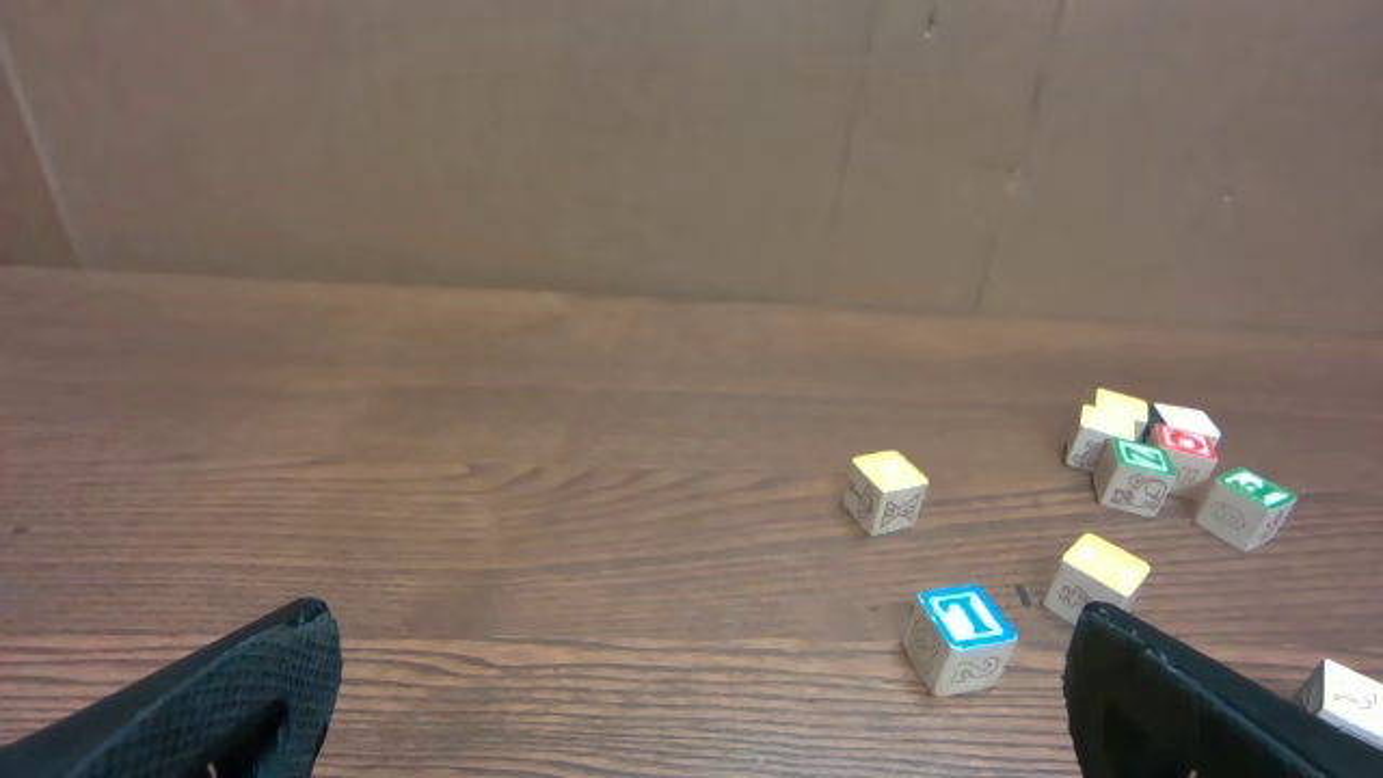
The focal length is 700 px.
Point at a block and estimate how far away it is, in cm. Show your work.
Pixel: (958, 629)
Endpoints: (933, 591), (987, 687)
Span in the image = √((987 - 933)² + (687 - 591)²) = 110 px
Real span ≈ 4.5 cm
Depth = focal length · real span / span in the image = 700 · 4.5 / 110 = 28.6 cm
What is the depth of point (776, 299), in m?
0.641
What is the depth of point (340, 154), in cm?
56.2
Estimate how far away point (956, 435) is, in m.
0.465
